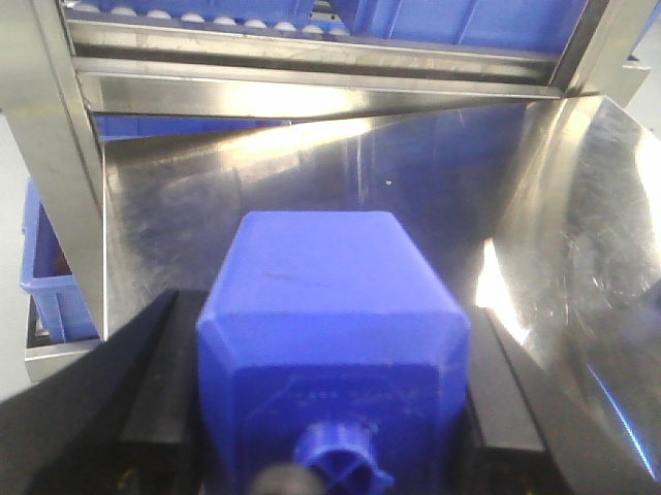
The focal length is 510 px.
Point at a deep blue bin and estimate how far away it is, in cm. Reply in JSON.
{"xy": [334, 335], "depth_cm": 7.6}
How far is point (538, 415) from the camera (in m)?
0.075
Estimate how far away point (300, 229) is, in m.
0.122
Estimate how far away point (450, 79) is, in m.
0.634
